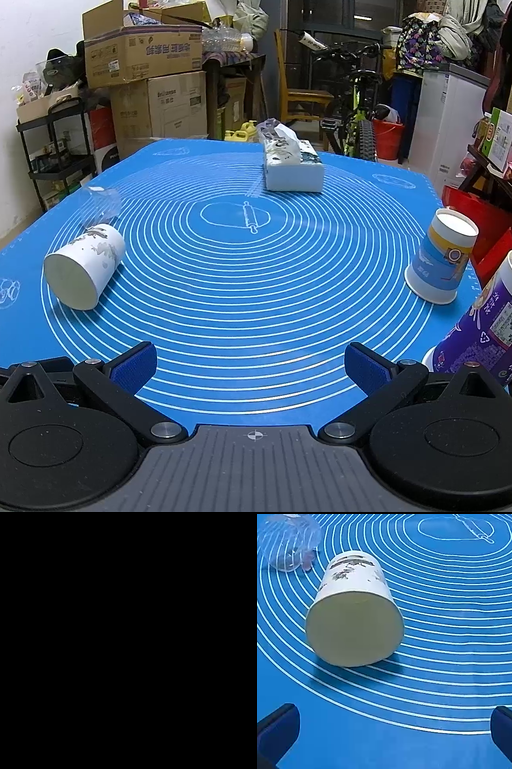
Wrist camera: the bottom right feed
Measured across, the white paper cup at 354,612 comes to 6.2 cm.
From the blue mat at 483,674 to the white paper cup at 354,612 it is 10.2 cm.
